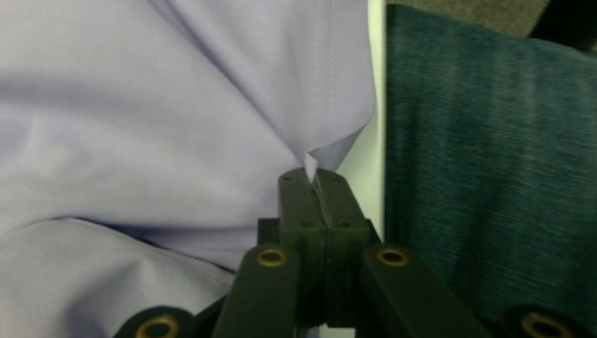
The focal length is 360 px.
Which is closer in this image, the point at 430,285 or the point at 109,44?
the point at 430,285

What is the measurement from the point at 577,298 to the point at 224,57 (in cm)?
15.9

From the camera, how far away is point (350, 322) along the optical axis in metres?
0.081

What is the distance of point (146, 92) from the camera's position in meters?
0.121

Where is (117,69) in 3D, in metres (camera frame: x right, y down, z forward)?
(-0.062, -0.034, 0.121)

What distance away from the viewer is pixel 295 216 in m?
0.083

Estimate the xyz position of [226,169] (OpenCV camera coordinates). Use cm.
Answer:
(-2.4, 0.0, 12.1)

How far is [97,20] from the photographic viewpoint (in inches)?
4.84

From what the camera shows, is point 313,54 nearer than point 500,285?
Yes

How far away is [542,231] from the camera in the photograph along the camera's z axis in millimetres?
155

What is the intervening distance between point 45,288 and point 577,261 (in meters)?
0.187

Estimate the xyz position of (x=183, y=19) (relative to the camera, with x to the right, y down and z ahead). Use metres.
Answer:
(-0.041, -0.053, 0.127)

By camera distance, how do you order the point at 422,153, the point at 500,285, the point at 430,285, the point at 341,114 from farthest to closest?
1. the point at 422,153
2. the point at 500,285
3. the point at 341,114
4. the point at 430,285

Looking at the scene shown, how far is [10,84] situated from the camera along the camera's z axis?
4.80 inches

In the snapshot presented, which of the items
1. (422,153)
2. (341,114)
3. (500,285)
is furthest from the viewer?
(422,153)

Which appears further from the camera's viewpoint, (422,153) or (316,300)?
(422,153)

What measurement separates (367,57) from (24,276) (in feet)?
0.416

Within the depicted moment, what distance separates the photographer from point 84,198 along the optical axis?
119 mm

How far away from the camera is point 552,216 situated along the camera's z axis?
0.512ft

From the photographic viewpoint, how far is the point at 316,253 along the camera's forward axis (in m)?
0.080

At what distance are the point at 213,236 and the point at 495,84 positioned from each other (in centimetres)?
15.1

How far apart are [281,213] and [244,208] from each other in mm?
35

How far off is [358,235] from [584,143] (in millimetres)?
144
